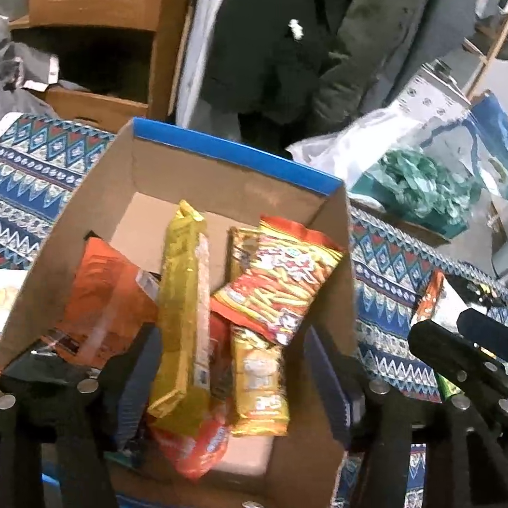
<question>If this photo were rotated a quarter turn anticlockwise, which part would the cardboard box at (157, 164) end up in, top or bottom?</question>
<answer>bottom</answer>
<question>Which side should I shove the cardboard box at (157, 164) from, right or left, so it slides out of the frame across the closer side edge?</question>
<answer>right</answer>
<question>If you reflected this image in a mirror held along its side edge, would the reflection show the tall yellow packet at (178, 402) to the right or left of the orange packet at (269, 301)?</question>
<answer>right</answer>
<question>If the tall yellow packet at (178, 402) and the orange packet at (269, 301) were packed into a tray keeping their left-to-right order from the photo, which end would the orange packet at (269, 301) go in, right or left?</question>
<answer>right</answer>
